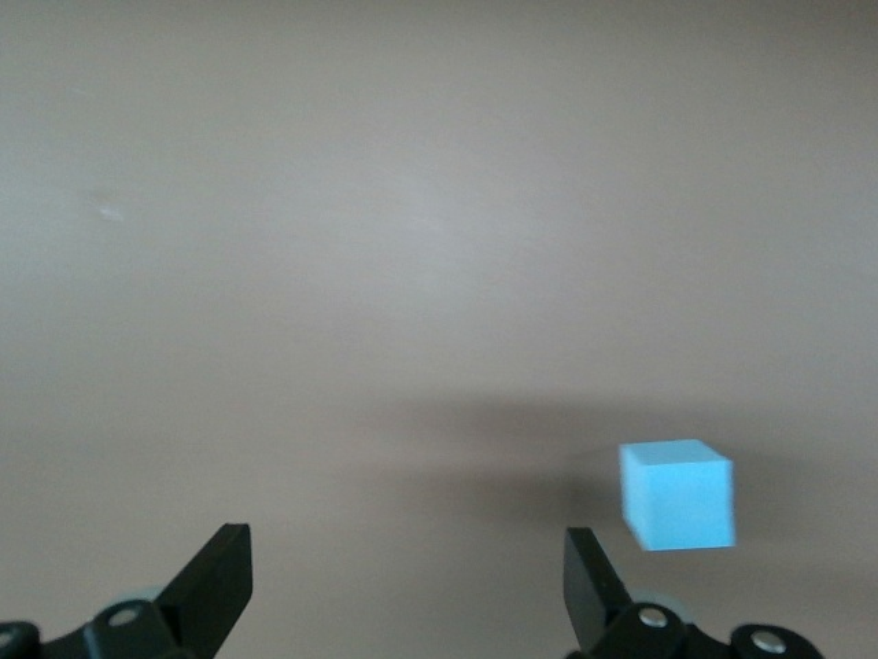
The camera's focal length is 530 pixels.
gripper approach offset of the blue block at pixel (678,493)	0.198 m
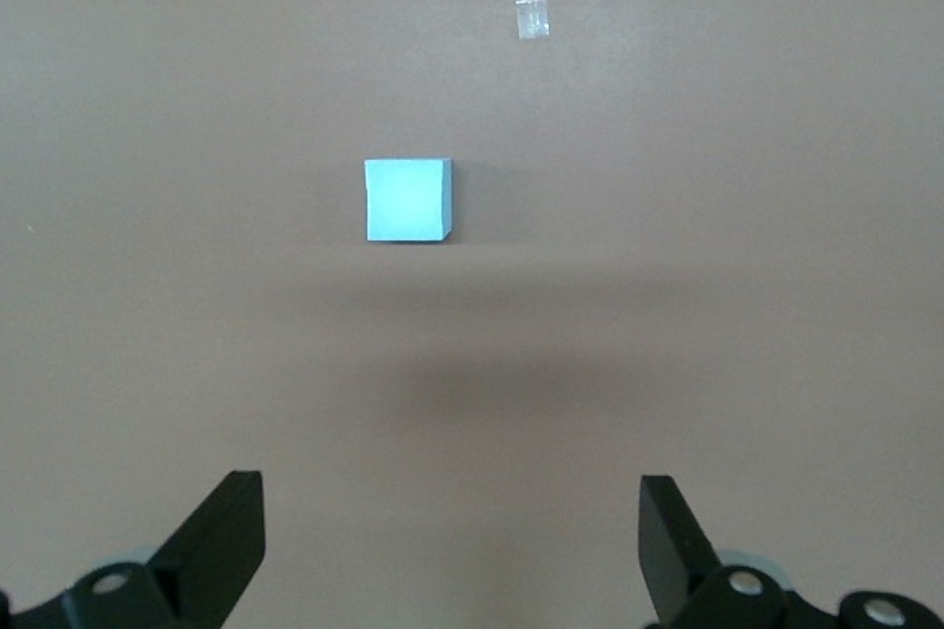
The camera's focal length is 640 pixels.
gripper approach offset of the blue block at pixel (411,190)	0.334 m
